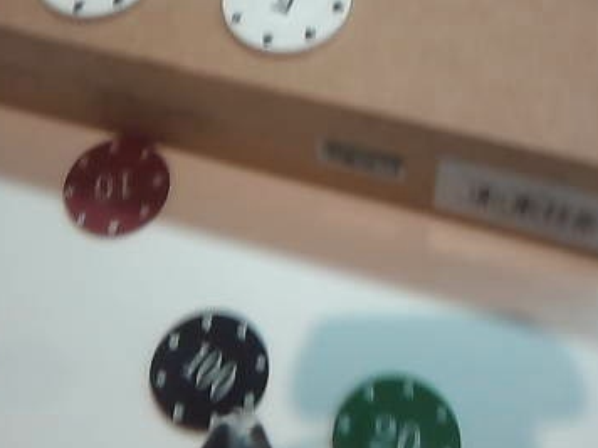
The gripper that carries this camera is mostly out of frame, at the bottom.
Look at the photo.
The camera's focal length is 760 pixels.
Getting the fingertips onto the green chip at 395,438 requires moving 0.03m right, 0.12m down and 0.09m forward.
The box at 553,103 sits 0.14m from the gripper's fingertips.
